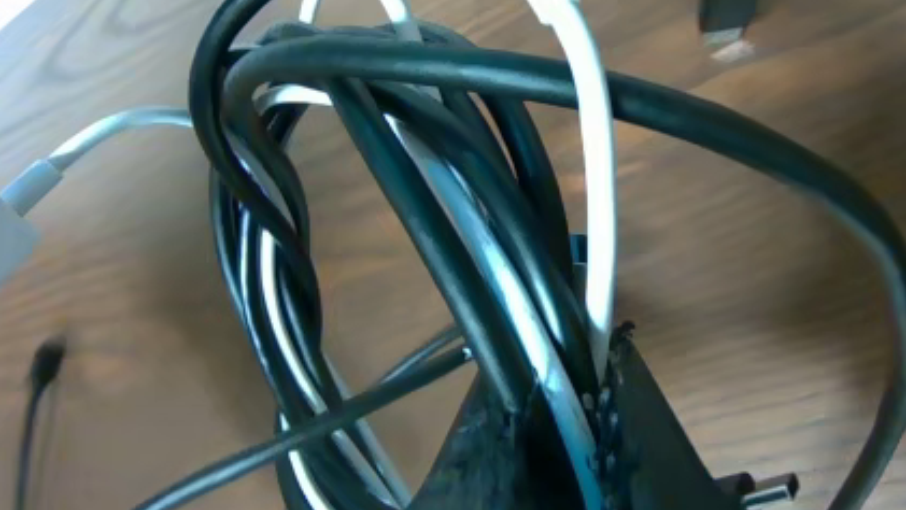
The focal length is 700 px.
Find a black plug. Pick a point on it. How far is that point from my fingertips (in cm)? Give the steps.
Where the fingertips would meet: at (540, 412), depth ~ 9.5 cm
Black plug: at (728, 9), depth ~ 22.2 cm
Ahead = object depth - fingertip depth = 22.2 - 9.5 = 12.7 cm
Right of the fingertips ~ 6.0 cm
Down from the fingertips ~ -8.1 cm
Straight-line distance = sqrt(ahead**2 + right**2 + down**2) = sqrt(12.7**2 + 6.0**2 + (-8.1)**2) = 16.2 cm
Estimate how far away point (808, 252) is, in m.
0.19
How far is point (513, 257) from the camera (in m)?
0.08
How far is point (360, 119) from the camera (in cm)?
9.0
